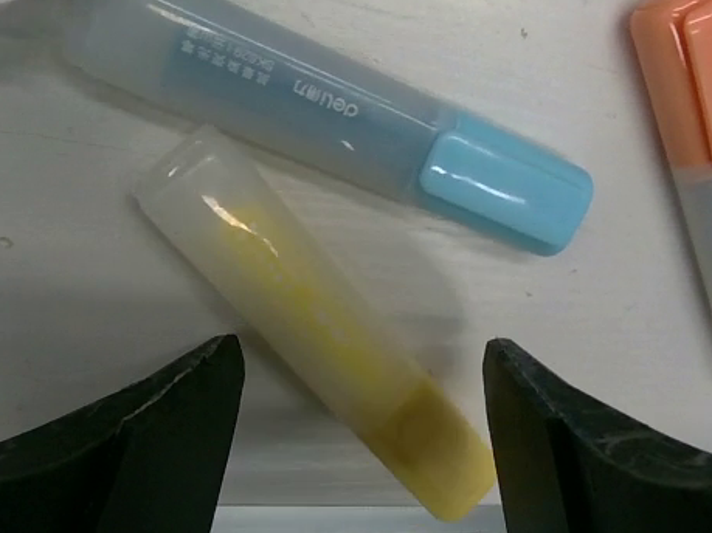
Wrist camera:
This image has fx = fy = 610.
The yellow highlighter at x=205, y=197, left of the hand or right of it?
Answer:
Left
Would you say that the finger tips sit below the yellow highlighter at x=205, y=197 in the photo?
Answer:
Yes
